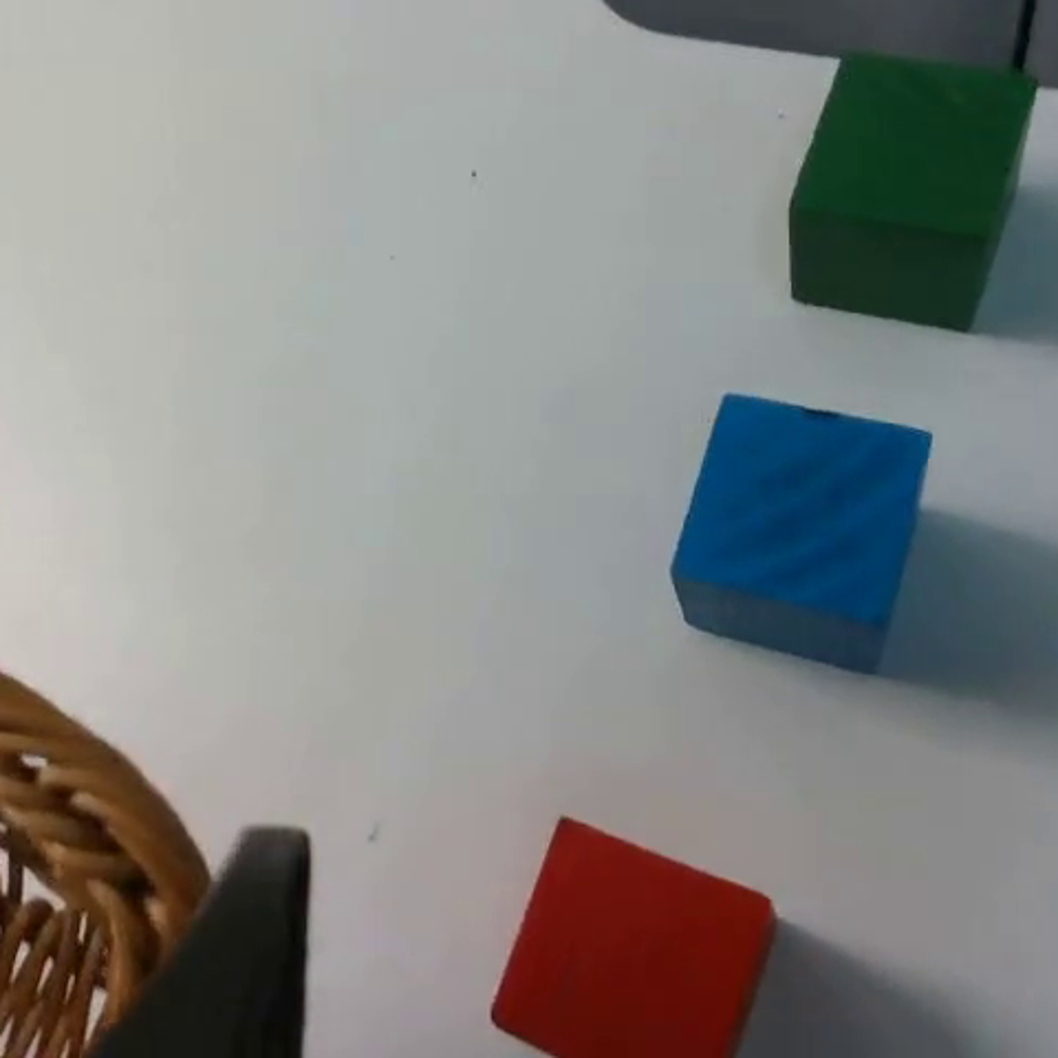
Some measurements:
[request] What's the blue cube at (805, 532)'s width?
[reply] 5.0 cm.
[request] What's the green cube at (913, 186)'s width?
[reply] 5.1 cm.
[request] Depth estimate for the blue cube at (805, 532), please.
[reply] 31.2 cm.
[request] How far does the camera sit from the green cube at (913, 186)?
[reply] 33.9 cm.
